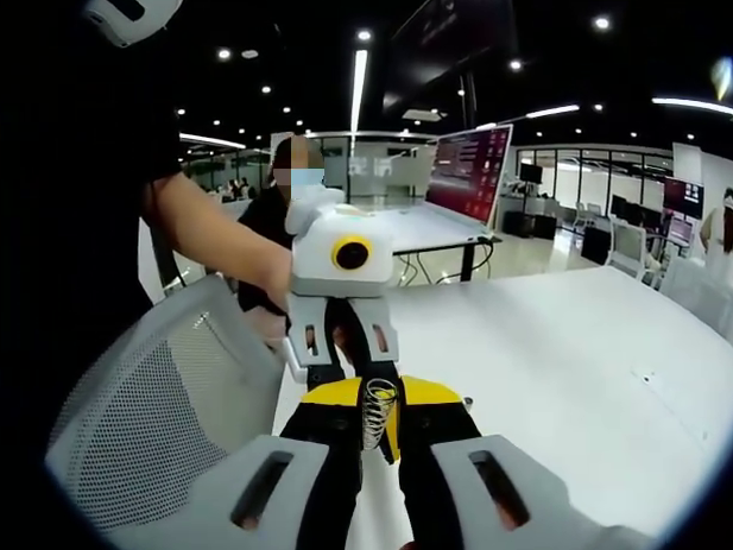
### Need depth of the spring at pixel (378, 412) from the camera.
(a) 19.7 centimeters
(b) 11.0 centimeters
b

### Need the farther of pixel (322, 419) and pixel (291, 290) from the camera.
(a) pixel (322, 419)
(b) pixel (291, 290)
b

### distance from camera to pixel (484, 413)?
(a) 48.4 centimeters
(b) 25.5 centimeters
b

